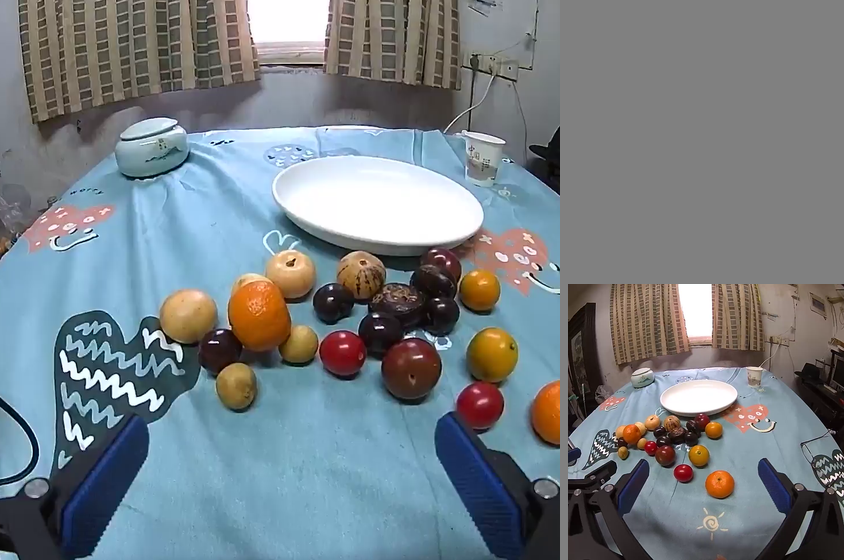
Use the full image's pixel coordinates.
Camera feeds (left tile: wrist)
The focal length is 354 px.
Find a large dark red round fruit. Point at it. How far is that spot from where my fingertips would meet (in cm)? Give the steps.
Where the fingertips would meet: pixel (289, 405), depth ≈ 13.1 cm
Large dark red round fruit: pixel (412, 369), depth ≈ 20.8 cm
Ahead = object depth − fingertip depth = 20.8 − 13.1 = 7.7 cm
Right of the fingertips ≈ 7.6 cm
Down from the fingertips ≈ 0.0 cm
Total distance = √(ahead² + right² + down²) = √(7.7² + 7.6² + 0.0²) = 10.8 cm
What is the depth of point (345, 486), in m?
0.180
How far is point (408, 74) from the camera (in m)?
0.847
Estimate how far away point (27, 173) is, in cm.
110.2
